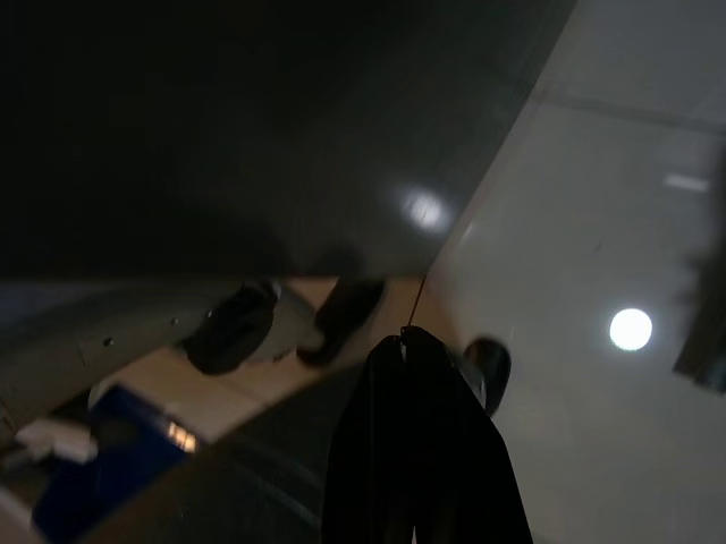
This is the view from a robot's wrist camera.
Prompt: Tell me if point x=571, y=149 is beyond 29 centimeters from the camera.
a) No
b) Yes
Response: b

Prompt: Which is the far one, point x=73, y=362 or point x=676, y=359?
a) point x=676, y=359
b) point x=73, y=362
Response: a

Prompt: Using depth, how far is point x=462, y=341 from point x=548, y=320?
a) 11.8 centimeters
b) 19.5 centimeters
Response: a

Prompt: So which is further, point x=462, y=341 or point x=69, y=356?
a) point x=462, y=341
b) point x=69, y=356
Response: a

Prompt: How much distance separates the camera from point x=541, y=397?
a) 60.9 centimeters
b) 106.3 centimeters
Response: a

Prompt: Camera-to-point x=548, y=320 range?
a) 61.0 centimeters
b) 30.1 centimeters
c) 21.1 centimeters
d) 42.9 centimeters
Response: a

